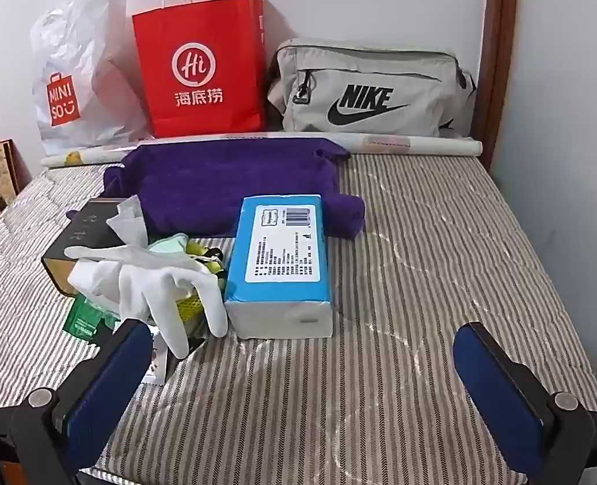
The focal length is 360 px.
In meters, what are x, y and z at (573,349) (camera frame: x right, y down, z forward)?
(0.289, 0.119, 0.281)

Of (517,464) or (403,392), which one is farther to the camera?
(403,392)

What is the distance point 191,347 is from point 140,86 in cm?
58.5

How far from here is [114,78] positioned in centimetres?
56.6

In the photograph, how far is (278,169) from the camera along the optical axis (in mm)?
551

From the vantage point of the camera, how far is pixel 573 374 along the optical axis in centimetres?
25.9

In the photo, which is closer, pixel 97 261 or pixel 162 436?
pixel 162 436

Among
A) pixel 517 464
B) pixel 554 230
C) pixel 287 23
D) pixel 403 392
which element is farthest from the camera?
pixel 287 23

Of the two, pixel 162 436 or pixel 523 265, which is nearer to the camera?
pixel 162 436

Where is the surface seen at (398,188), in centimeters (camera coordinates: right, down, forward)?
(15.1, -8.1, 51.5)

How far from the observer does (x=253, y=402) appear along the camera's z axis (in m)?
0.276

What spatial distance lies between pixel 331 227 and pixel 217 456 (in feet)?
0.922

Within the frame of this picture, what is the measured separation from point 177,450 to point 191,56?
23.56 inches

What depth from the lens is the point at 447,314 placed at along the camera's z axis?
1.093 ft

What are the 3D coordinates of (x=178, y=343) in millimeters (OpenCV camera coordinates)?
(-102, 88, 285)

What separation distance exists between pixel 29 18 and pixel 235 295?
2.884ft

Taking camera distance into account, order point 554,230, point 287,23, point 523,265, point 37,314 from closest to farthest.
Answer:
point 37,314 < point 523,265 < point 554,230 < point 287,23

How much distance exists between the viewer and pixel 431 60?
1.808 feet

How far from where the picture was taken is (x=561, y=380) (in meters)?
0.258

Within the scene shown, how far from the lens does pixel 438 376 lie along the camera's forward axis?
0.935 ft

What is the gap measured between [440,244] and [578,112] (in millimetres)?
334

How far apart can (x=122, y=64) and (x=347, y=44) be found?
44.4cm

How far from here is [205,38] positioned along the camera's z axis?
53.4cm
